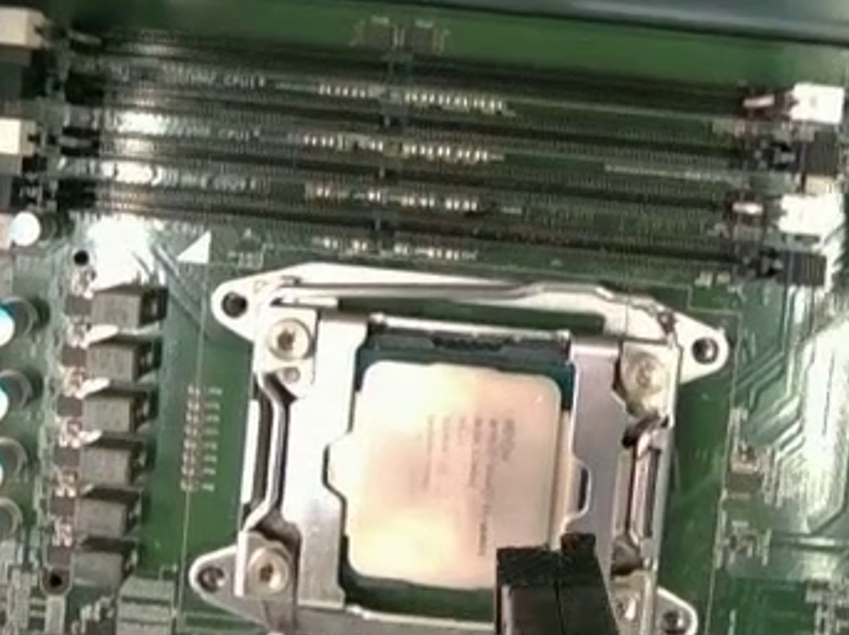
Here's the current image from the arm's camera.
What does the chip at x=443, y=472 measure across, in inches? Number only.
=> 1.7
